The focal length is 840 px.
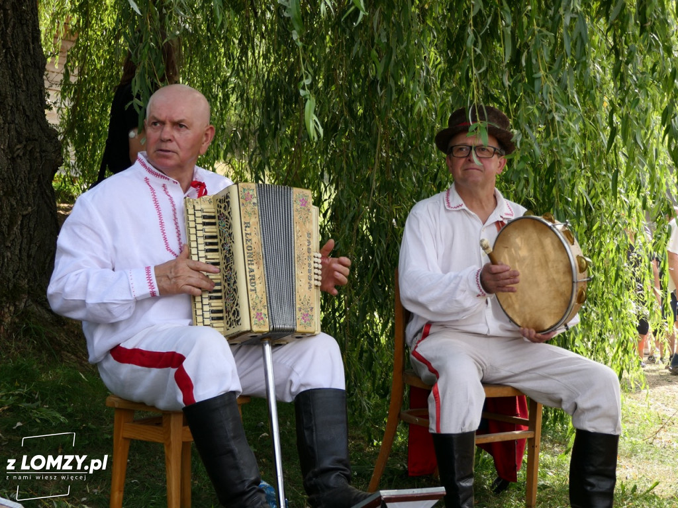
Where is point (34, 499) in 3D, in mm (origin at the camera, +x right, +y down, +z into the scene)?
(-1199, 969, 3293)

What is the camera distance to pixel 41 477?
346 centimetres

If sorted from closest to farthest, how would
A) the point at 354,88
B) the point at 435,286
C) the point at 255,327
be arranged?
the point at 255,327 < the point at 435,286 < the point at 354,88

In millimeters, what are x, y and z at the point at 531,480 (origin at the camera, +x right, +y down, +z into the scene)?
(828, 976, 3598)

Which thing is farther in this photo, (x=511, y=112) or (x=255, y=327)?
(x=511, y=112)

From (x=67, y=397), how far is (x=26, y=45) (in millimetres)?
1900

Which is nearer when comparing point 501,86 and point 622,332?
point 501,86

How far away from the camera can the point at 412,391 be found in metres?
3.77

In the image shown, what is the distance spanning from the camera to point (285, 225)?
9.77 ft

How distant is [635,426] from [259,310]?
3.67m

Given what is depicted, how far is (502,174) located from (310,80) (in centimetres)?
168

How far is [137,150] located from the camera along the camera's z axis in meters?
3.92

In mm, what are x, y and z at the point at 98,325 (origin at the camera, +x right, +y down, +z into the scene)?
(-860, 255, 2994)

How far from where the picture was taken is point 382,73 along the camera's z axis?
3549 mm

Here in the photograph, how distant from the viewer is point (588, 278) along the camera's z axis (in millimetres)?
3211

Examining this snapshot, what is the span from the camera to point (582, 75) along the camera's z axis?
3.20m

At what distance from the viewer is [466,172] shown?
3.59m

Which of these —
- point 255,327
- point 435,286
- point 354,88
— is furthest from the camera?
point 354,88

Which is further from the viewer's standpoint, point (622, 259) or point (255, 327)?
point (622, 259)

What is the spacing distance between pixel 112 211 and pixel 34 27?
6.80ft

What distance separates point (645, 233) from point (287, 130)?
2.11 meters

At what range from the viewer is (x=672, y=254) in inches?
292

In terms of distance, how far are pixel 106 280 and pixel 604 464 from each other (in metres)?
2.01
